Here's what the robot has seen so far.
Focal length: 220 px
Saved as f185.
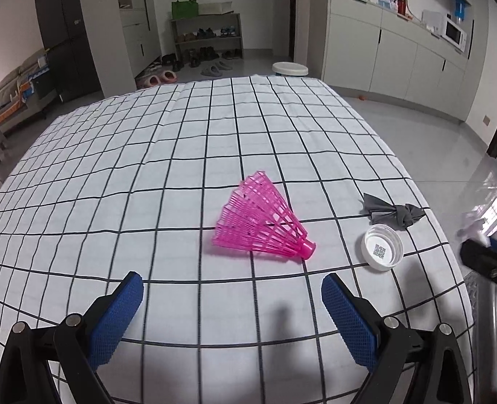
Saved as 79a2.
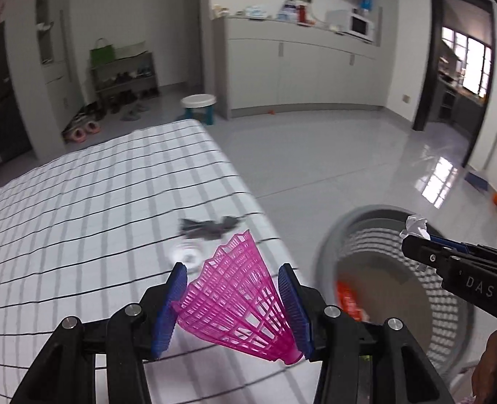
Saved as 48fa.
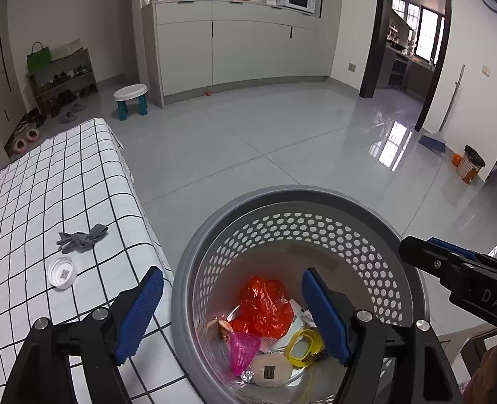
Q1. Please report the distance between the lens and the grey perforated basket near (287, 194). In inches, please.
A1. 10.2 inches.

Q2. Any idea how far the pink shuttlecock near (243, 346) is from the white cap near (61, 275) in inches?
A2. 11.1 inches.

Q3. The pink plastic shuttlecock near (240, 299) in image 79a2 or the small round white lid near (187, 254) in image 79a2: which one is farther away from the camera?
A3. The small round white lid.

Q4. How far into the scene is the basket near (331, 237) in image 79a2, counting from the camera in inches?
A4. 9.4 inches.

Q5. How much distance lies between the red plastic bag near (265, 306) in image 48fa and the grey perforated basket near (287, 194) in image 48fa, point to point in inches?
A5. 6.8 inches.

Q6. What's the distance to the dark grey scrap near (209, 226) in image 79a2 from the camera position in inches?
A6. 10.7 inches.

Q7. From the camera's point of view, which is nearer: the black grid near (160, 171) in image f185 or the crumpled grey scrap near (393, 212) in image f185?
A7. The crumpled grey scrap.

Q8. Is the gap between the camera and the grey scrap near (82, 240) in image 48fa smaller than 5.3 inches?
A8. No.

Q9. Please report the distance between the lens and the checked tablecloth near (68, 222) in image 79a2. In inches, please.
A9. 10.7 inches.

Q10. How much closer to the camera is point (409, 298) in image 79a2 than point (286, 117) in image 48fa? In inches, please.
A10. 45.7 inches.

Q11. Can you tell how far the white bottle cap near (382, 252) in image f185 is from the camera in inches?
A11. 6.4 inches.

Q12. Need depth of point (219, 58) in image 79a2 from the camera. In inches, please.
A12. 57.3 inches.

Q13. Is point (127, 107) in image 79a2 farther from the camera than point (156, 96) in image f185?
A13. Yes.

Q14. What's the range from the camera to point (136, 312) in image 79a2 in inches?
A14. 2.6 inches.

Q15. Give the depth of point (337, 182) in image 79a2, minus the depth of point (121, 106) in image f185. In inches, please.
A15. 29.1 inches.

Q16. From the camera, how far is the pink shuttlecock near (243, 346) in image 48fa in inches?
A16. 11.9 inches.

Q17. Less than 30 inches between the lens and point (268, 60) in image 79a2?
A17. No.

